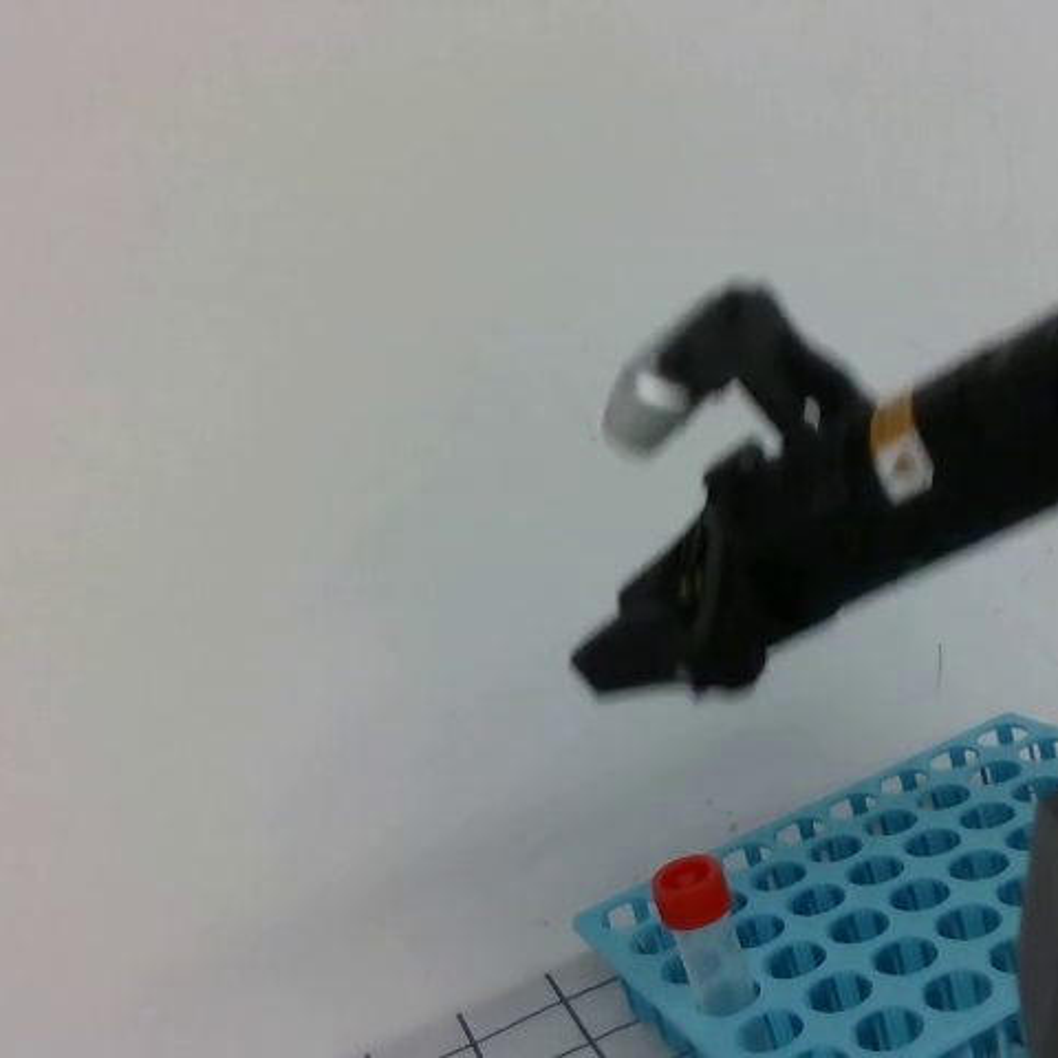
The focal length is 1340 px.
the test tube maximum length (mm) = 63
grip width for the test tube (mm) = 24
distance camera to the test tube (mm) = 533
